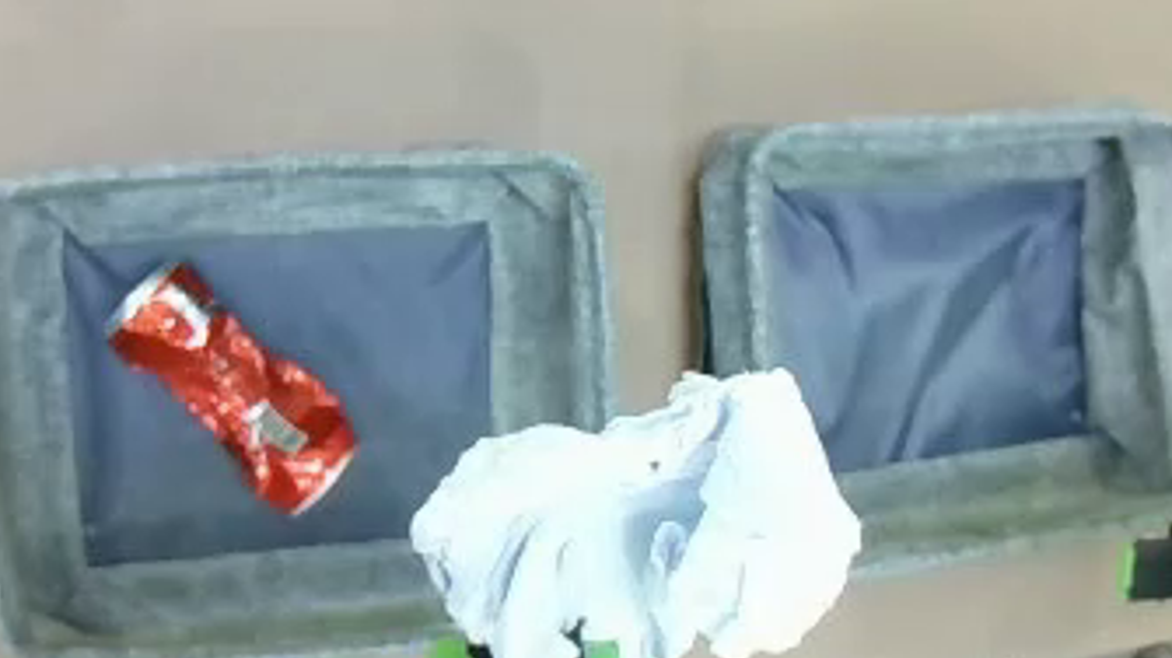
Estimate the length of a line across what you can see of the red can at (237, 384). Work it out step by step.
Real span: about 12.5 cm
Edge pixels: (138, 285), (333, 480)
Span in the image = sqrt((333 - 138)^2 + (480 - 285)^2) = 276 px
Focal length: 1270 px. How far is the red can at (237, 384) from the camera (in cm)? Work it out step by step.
Depth = focal length * real span / span in the image = 1270 * 12.5 / 276 = 57.5 cm
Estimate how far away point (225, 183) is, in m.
0.587
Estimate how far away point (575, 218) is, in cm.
57.2
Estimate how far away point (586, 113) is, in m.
0.631
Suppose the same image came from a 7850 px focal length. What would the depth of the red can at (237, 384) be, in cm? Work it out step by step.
Depth = focal length * real span / span in the image = 7850 * 12.5 / 276 = 355.5 cm
